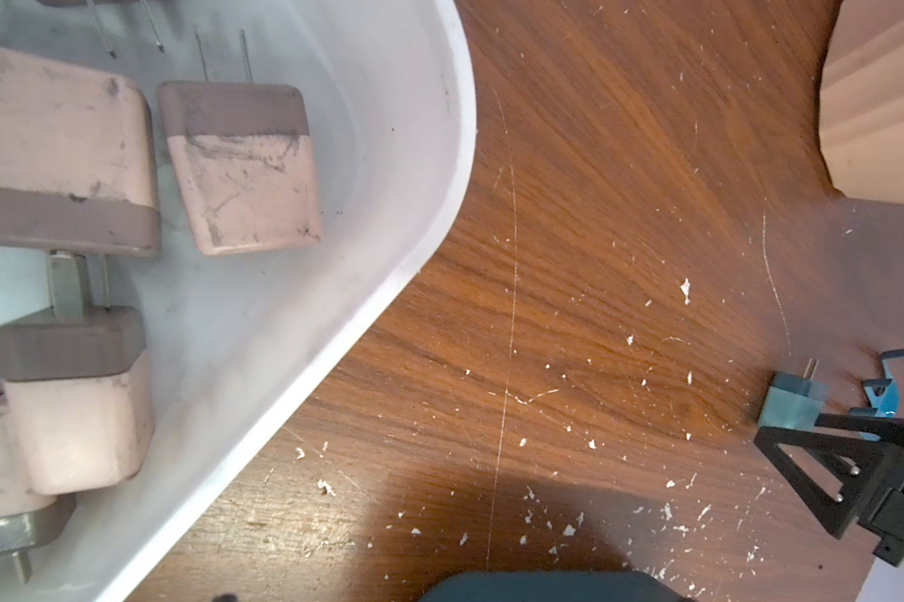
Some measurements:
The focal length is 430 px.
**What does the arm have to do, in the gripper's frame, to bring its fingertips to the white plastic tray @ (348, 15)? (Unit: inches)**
left by 1; up by 5; forward by 4

